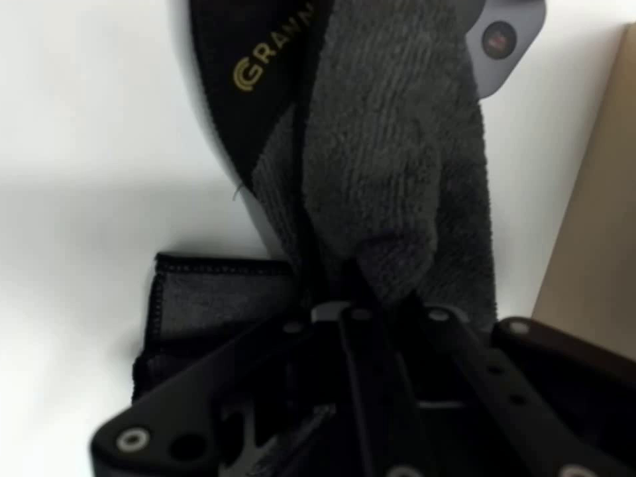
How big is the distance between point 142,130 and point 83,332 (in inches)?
3.23

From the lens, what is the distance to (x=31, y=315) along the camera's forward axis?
17.9 centimetres

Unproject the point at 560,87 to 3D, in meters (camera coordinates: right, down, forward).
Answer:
(0.094, -0.059, 0.197)

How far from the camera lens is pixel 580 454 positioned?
0.251ft

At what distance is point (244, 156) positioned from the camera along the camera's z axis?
6.57 inches

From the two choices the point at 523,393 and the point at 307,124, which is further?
the point at 307,124

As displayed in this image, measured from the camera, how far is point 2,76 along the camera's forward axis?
163mm

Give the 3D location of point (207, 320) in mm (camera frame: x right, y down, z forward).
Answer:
(-42, 31, 179)

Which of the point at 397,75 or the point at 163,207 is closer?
the point at 397,75

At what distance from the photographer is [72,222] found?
176mm

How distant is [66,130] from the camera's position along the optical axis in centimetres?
17.0

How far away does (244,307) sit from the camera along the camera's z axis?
0.18m

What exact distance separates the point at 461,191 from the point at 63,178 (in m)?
0.14

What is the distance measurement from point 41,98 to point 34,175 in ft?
0.09

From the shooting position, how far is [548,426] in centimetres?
8.3

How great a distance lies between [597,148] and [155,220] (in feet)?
0.57

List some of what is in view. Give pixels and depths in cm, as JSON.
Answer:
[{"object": "remote control", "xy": [493, 49], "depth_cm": 18.6}, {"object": "dark grey towel", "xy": [383, 146], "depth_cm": 14.6}]

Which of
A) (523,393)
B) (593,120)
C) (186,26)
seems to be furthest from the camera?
(593,120)
